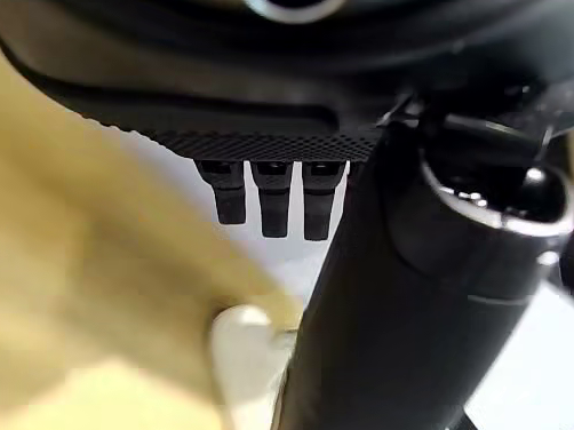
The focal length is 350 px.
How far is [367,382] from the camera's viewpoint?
0.230 feet

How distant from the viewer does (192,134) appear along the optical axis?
76mm

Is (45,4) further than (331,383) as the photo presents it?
No

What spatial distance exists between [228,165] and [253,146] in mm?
48

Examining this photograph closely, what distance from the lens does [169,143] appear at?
0.084 metres

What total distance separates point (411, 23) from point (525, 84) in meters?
0.021

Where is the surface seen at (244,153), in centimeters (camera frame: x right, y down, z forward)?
(-1.1, -1.5, 8.6)

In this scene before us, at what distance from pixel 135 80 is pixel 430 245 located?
5.2cm

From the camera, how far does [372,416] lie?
7.4 cm

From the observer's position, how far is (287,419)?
0.321 feet

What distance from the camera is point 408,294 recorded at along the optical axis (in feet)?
0.194

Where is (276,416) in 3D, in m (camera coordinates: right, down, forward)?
(-0.003, 0.066, 0.113)

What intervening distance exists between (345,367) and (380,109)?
5.2cm

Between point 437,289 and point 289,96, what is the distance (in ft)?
0.130

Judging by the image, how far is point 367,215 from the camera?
6.1 centimetres

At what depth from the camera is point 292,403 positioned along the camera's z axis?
3.69 inches

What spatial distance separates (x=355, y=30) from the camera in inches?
1.76

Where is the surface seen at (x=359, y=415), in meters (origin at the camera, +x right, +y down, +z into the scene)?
(0.016, 0.044, 0.075)

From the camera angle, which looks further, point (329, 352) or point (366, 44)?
point (329, 352)

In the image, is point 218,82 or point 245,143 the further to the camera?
point 245,143

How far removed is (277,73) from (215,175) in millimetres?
91
